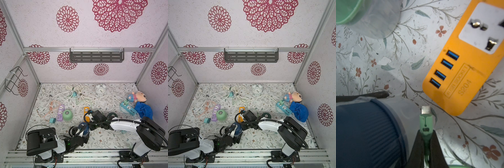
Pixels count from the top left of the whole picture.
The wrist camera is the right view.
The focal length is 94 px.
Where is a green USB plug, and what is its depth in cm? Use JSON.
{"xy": [425, 122], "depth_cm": 7.6}
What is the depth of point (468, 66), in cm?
8.6
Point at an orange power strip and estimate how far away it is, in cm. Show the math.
Pixel: (482, 58)
Edge pixels: (455, 27), (500, 60)
Size in pixels = √((500 - 455)² + (60 - 27)²) = 56 px
Actual size ≈ 4.9 cm
Depth = focal length × actual size / size in pixels = 94 × 4.9 / 56 = 8.2 cm
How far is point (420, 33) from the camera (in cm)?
14.2
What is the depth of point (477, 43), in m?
0.084
